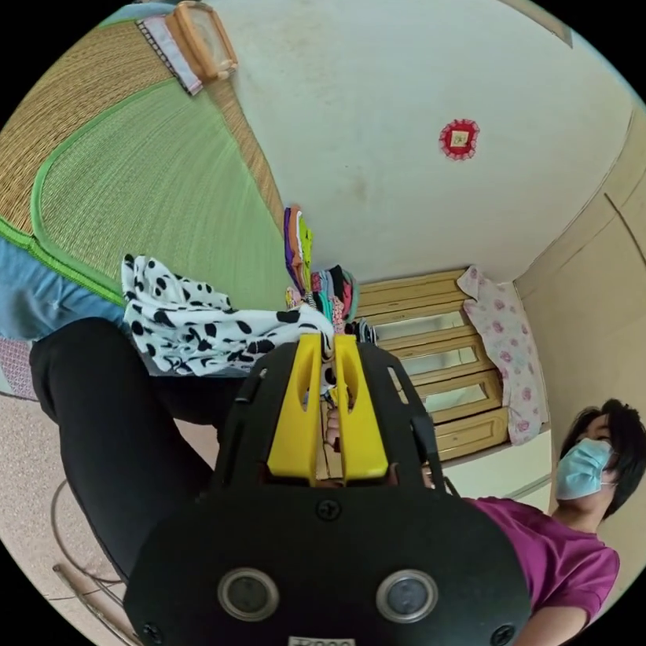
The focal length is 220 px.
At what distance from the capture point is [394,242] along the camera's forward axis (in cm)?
236.3

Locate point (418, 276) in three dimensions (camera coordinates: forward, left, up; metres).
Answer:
(2.982, -1.367, 0.692)

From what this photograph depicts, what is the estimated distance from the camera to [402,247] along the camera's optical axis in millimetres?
2456

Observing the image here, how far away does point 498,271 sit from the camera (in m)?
2.866

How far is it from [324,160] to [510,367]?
2998 mm

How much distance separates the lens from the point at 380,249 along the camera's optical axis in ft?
8.105

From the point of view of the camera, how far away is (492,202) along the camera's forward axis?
168.1 cm

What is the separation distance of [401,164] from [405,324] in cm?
196.5

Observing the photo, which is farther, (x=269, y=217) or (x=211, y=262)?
(x=269, y=217)

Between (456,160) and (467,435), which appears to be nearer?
(456,160)

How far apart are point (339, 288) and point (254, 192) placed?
4.813 feet

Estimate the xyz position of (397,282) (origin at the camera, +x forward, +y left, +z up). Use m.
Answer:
(3.000, -1.043, 0.584)

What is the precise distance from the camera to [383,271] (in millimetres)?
2891

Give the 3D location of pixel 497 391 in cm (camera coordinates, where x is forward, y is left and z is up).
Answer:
(212.9, -217.6, -80.9)

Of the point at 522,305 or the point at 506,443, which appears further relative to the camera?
the point at 522,305

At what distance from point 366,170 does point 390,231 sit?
2.638 feet

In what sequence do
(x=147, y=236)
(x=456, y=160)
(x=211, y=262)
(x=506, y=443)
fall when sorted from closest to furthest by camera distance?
1. (x=147, y=236)
2. (x=211, y=262)
3. (x=456, y=160)
4. (x=506, y=443)

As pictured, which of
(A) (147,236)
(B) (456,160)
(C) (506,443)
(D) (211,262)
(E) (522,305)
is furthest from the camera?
(E) (522,305)

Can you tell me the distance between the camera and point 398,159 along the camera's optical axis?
1398mm

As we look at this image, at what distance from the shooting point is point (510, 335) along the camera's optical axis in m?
2.296

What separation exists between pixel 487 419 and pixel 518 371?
74.0 centimetres

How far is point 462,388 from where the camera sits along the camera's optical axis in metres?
2.368

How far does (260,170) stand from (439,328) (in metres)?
2.671
